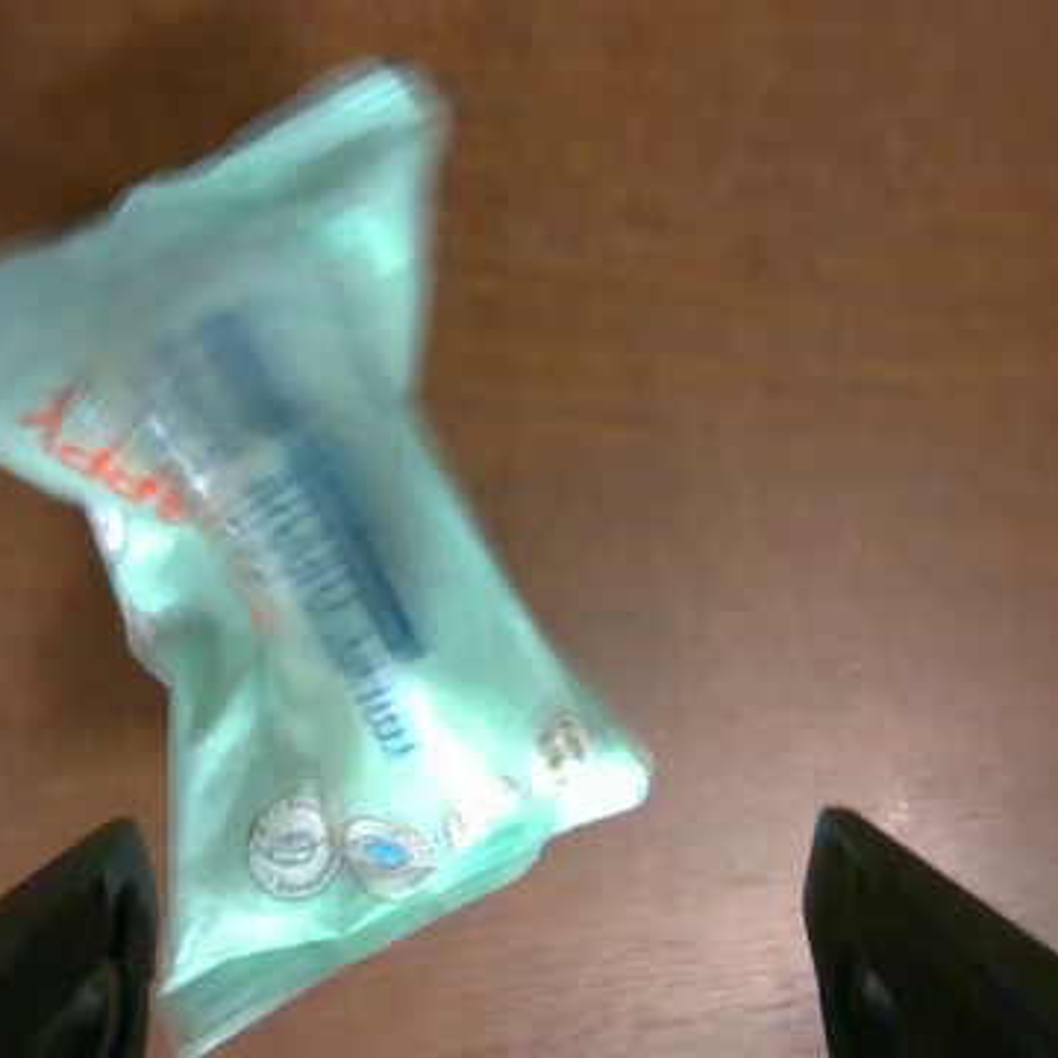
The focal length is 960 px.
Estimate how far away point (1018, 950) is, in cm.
7.0
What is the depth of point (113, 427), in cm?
12.4
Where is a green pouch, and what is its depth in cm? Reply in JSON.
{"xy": [163, 354], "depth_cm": 12.2}
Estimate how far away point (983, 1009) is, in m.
0.064
